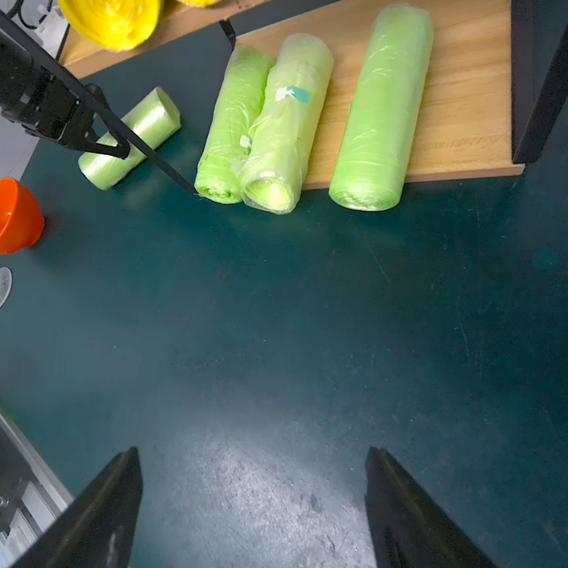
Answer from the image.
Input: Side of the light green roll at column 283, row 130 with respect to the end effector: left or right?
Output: right
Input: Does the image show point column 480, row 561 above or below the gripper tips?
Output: below
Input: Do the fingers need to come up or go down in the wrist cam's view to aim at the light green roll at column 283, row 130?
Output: up
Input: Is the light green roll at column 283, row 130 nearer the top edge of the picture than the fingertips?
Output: yes
